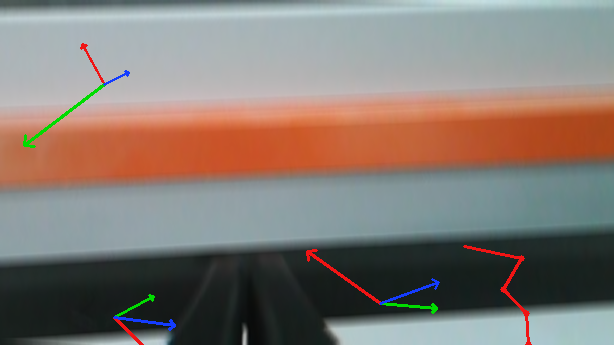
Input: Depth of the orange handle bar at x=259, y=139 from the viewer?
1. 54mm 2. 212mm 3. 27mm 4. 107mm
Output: 2
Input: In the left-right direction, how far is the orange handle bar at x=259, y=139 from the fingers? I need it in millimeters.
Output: right: 6mm
